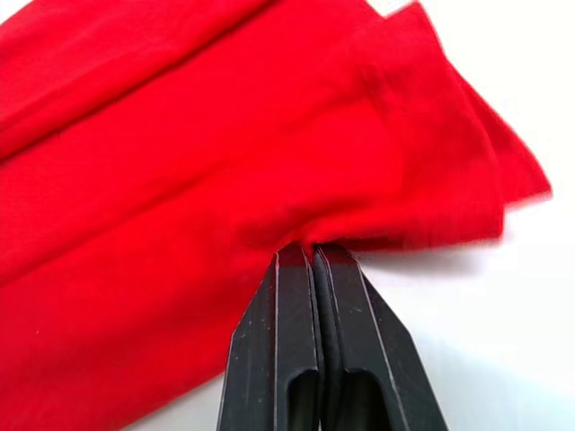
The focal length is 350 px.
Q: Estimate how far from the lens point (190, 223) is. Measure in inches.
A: 4.4 inches
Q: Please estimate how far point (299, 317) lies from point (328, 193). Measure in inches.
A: 1.5 inches
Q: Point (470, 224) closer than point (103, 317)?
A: yes
